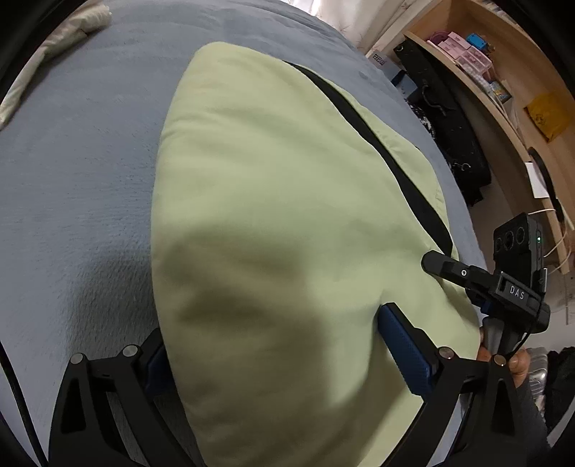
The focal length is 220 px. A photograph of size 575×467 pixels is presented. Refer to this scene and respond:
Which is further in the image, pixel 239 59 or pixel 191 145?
pixel 239 59

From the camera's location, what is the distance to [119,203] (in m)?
0.096

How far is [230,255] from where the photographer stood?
0.070m

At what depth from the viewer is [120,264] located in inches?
3.41

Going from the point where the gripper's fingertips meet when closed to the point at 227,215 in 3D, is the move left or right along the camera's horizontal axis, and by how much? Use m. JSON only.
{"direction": "left", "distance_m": 0.019}

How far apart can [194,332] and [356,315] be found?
6.9 cm

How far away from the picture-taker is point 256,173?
0.083 meters

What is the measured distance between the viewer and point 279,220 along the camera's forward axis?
8.2 cm

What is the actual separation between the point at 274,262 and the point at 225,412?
60 mm

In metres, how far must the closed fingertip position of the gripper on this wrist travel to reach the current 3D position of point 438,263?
0.122

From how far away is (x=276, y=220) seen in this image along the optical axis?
0.081 meters

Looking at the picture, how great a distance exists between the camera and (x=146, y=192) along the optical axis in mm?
105

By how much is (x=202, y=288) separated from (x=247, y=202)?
0.033m

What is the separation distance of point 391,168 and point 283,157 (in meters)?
0.113

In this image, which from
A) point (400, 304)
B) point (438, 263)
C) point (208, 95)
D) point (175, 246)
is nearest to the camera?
point (175, 246)

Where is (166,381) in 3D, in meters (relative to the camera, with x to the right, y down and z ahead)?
(-0.047, 0.054, 0.065)

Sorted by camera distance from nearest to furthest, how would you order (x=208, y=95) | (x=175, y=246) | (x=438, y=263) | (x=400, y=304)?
(x=175, y=246) → (x=208, y=95) → (x=400, y=304) → (x=438, y=263)

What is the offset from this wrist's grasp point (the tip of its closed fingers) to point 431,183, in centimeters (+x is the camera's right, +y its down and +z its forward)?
(16.0, -10.1, 6.9)

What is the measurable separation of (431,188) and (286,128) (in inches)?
7.15

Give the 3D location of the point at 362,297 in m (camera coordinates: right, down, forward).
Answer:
(0.036, 0.026, 0.100)

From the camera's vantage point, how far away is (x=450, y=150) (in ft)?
2.000

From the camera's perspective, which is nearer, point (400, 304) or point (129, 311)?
point (129, 311)

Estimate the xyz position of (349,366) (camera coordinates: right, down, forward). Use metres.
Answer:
(0.028, 0.055, 0.085)

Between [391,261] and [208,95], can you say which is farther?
[391,261]

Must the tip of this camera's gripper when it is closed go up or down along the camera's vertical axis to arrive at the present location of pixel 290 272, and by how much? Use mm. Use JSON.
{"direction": "up", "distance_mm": 24}

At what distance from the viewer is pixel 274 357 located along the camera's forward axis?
0.072m

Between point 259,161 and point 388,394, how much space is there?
5.28 inches
